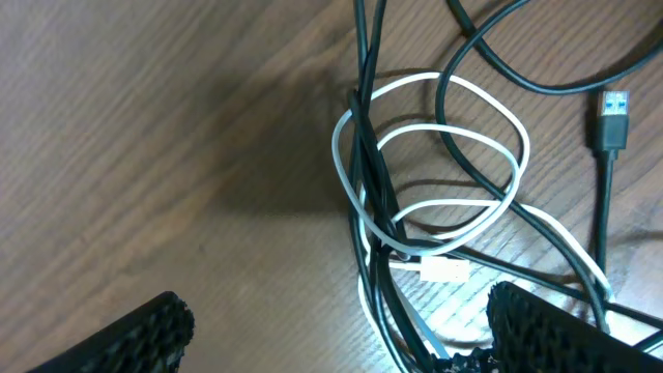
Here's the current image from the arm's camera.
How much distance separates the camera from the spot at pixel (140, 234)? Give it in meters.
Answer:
It's about 0.211m away.
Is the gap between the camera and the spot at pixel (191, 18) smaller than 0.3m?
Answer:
Yes.
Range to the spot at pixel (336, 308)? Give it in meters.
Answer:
The depth is 0.194m.
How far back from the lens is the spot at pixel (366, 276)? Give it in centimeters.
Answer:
Estimated at 18.8cm.
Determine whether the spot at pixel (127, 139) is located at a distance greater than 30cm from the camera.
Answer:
No.
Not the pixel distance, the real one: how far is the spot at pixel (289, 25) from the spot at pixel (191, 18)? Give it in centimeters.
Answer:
Roughly 6.4cm in a straight line.
